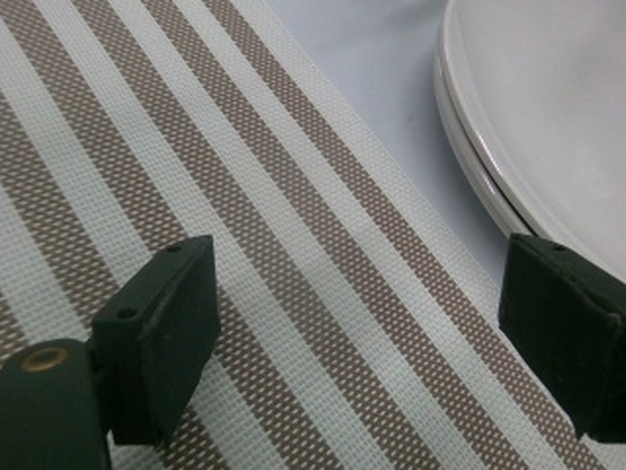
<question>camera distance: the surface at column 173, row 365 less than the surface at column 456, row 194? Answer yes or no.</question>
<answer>yes</answer>
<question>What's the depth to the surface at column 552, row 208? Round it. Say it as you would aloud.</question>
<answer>seventeen centimetres</answer>
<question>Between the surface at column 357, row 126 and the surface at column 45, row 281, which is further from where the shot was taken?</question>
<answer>the surface at column 357, row 126</answer>
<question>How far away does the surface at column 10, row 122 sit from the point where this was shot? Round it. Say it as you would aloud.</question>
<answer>twelve centimetres</answer>
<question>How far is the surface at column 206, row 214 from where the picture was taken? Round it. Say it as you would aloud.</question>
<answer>thirteen centimetres</answer>
